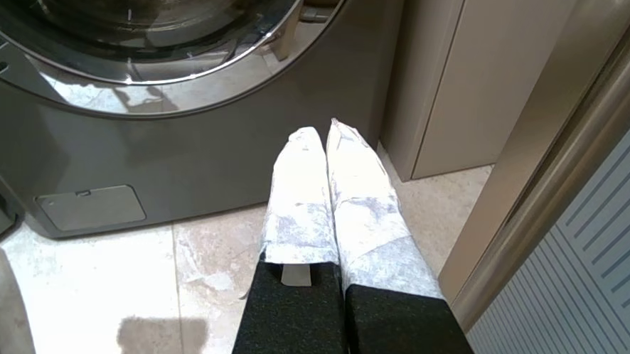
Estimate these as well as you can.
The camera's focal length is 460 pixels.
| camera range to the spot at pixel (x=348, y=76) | 70.3 centimeters. |
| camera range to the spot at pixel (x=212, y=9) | 55.9 centimeters. |
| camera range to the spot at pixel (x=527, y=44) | 71.9 centimeters. |
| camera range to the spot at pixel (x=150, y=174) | 74.9 centimeters. |
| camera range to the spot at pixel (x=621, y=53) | 28.2 centimeters. |
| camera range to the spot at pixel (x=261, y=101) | 68.5 centimeters. |
